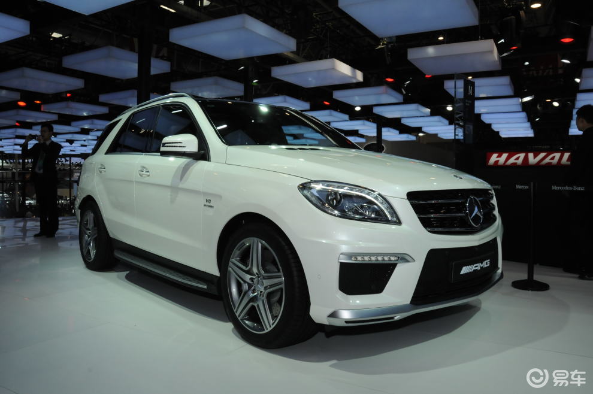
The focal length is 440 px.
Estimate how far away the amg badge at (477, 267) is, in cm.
254.3
